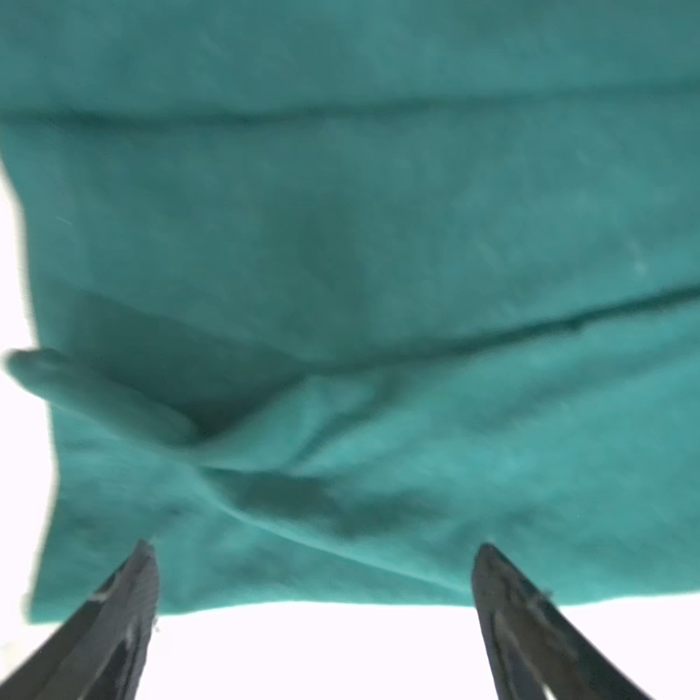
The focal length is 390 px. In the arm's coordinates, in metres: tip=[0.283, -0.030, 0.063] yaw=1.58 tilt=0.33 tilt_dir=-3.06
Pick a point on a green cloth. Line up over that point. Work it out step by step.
Green cloth: pixel (462, 270)
Going straight down, the gripper lands at: (314, 469)
Error right in the image: about 0.049 m
Error up in the image: about 0.067 m
Image right, in the arm's axes = (cos(yaw), sin(yaw)) = (cos(1.58), sin(1.58)) = (-0.009, 1.000)
Image up, in the arm's axes = (-sin(yaw), cos(yaw)) = (-1.000, -0.009)
Move = error right * image right + error up * image up = 0.049 * (-0.009, 1.000) + 0.067 * (-1.000, -0.009) = (-0.067, 0.048) m
Target = tip + move = (0.283, -0.030) + (-0.067, 0.048) = (0.216, 0.018) m
Length of the move = sqrt((-0.067)^2 + 0.048^2) = 0.082 m
Already lined up (within 0.02 m)? 0.082 >= 0.02, so no
